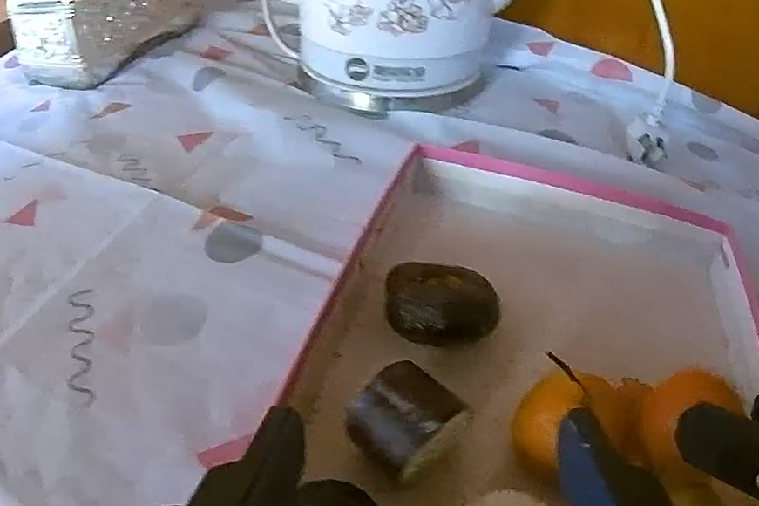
> Is the arm less likely to bump nearby things while moving the silver tissue box at (x=102, y=12) than while moving the dark oval fruit at (x=439, y=304)?
no
> With the silver tissue box at (x=102, y=12) in the right hand and the dark oval fruit at (x=439, y=304) in the left, each pinched across its width, which hand has the smaller gap between its fingers, right arm or left arm?
left arm
